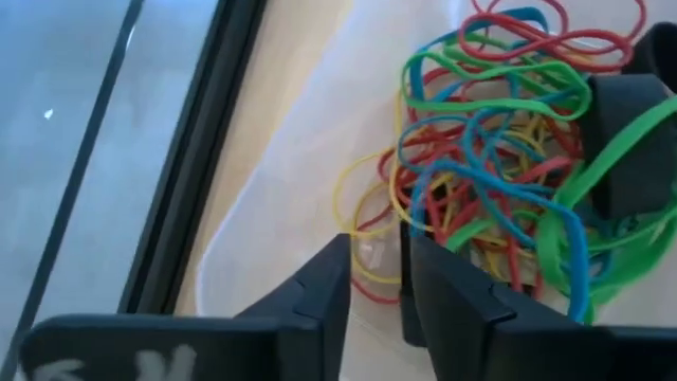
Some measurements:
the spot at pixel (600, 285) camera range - 12.5 cm
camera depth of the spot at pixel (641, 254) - 12.6 cm
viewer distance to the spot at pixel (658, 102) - 11.4 cm
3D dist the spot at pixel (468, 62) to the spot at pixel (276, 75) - 10.9 cm
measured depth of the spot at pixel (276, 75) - 20.3 cm
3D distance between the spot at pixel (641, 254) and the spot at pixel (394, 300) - 9.7 cm
